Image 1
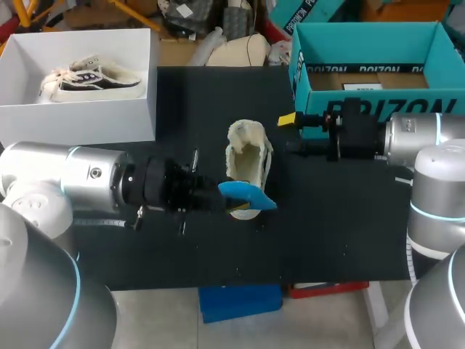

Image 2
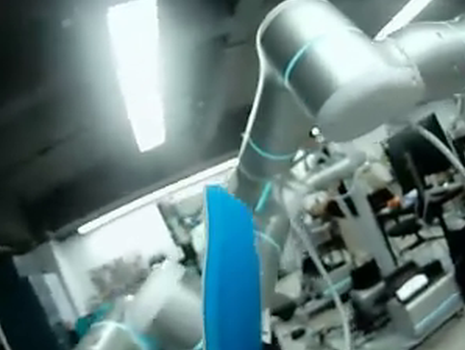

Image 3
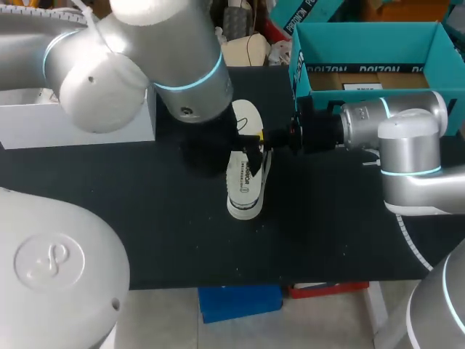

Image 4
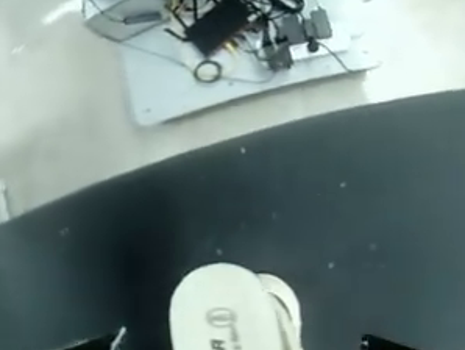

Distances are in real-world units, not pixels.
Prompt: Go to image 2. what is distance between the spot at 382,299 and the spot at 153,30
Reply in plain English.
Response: About 250 centimeters.

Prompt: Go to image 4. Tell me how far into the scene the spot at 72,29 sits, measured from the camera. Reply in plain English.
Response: It's roughly 117 centimeters from the lens.

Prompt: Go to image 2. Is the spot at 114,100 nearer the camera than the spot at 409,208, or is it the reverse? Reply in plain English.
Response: It's the spot at 409,208.

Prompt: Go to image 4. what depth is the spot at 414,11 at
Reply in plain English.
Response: The depth is 92 centimeters.

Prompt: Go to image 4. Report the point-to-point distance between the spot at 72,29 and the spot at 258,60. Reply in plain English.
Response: They're about 82 centimeters apart.

